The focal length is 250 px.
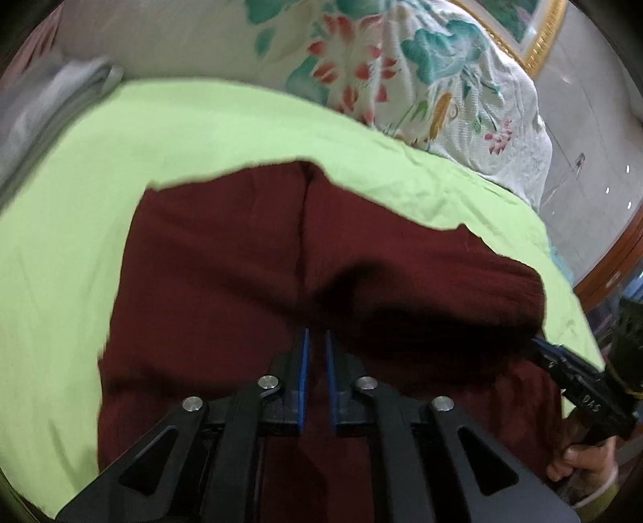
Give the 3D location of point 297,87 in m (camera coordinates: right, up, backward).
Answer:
(-0.032, 0.315, -0.344)

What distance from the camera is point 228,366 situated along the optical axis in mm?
123

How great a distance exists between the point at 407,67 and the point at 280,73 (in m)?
0.235

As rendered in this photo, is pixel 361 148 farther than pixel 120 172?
Yes

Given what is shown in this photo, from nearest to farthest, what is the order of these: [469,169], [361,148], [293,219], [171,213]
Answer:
[171,213], [293,219], [361,148], [469,169]

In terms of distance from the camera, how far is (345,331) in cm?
15.5

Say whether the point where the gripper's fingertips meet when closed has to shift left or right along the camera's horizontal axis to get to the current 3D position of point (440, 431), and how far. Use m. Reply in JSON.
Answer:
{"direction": "right", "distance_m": 0.035}

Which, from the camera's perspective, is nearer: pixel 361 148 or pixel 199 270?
pixel 199 270

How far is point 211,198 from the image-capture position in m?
0.194

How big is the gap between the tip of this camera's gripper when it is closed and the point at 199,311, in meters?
0.070

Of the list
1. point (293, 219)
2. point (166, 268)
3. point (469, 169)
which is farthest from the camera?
point (469, 169)

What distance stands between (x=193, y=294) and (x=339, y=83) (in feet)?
1.365

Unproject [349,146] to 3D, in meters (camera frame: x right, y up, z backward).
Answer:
(0.050, 0.190, -0.344)

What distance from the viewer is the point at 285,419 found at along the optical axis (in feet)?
0.211

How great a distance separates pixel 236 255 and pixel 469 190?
1.636 ft

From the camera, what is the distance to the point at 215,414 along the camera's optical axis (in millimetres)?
63

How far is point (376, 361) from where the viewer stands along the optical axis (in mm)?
156

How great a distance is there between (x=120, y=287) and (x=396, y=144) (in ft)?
1.611

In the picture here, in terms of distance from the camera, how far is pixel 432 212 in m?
0.352

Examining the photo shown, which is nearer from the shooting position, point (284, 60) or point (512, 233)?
point (284, 60)

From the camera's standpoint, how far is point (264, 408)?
0.068m

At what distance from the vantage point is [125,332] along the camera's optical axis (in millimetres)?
106

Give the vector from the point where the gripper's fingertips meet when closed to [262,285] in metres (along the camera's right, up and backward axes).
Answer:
(-0.034, 0.025, -0.023)

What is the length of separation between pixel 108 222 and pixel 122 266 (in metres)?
0.063

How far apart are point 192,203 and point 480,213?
19.03 inches

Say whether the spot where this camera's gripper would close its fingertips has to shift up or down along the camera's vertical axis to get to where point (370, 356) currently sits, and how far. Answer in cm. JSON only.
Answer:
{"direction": "down", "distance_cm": 2.2}

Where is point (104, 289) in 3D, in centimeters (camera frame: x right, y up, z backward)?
(-15.2, -1.4, -12.9)
